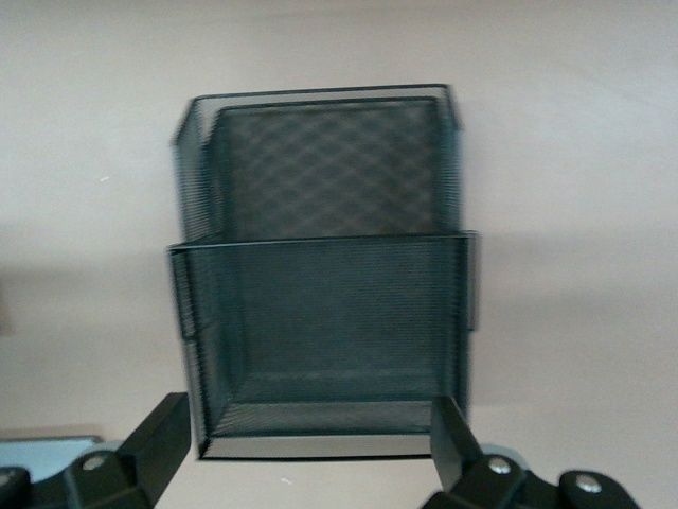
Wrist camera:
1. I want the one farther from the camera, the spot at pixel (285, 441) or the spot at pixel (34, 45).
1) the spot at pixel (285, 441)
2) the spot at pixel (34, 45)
2
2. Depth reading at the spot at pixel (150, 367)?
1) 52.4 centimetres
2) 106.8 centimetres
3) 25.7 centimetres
1
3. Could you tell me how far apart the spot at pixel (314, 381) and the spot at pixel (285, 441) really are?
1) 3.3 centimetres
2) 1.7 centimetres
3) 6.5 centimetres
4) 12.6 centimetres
4
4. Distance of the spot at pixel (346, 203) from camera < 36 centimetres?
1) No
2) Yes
1
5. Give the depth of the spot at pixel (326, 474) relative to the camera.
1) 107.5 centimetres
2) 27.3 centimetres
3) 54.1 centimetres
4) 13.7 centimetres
3
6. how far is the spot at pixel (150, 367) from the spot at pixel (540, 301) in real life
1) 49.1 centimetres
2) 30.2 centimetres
1
